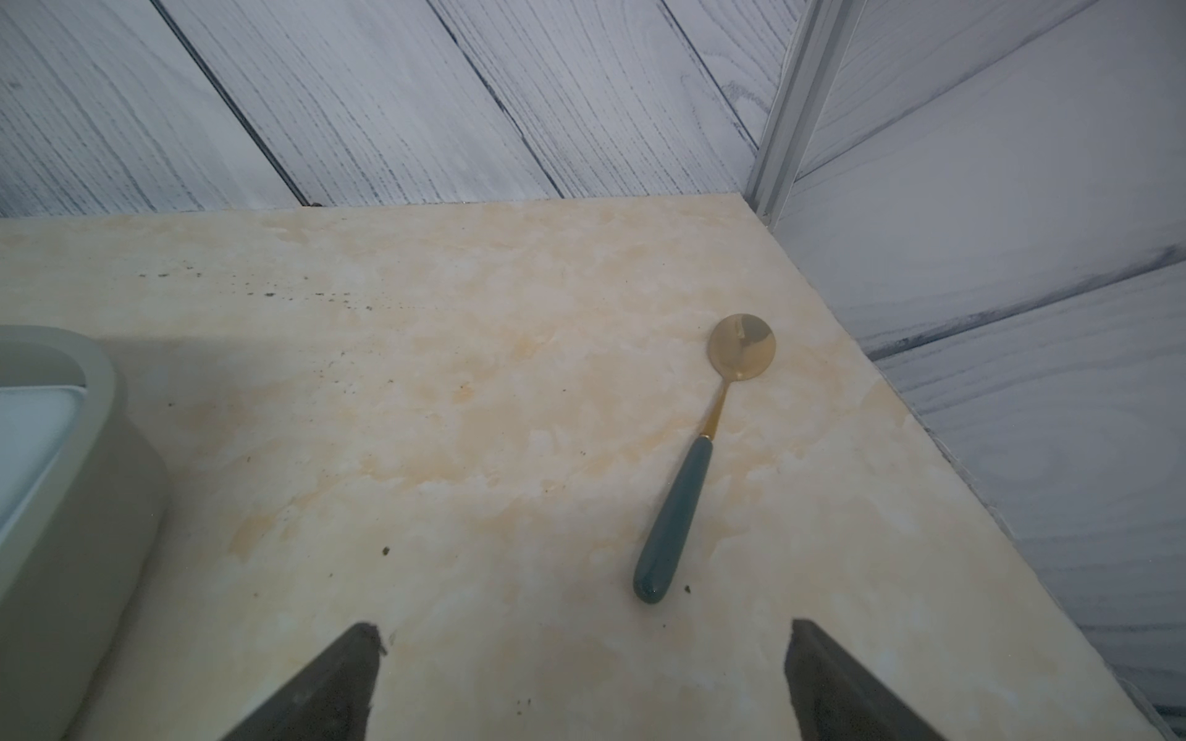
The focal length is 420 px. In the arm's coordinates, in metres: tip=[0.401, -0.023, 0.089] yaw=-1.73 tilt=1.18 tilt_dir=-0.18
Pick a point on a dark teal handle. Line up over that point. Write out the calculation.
Dark teal handle: at (669, 531)
Where the gripper would land: (576, 688)
Offset right in the picture ≈ 0.040 m
Offset up in the picture ≈ 0.054 m
Picture right, in the arm's axes = (cos(yaw), sin(yaw)) = (cos(-1.73), sin(-1.73)) = (-0.159, -0.987)
Picture up, in the arm's axes = (-sin(yaw), cos(yaw)) = (0.987, -0.159)
Move = offset right * picture right + offset up * picture up = 0.040 * (-0.159, -0.987) + 0.054 * (0.987, -0.159) = (0.047, -0.048) m
Goal = tip + move = (0.401, -0.023) + (0.047, -0.048) = (0.448, -0.071) m
Length of the move = sqrt(0.047^2 + (-0.048)^2) = 0.067 m
Lined up before moving (within 0.02 m)? 0.067 >= 0.02, so no
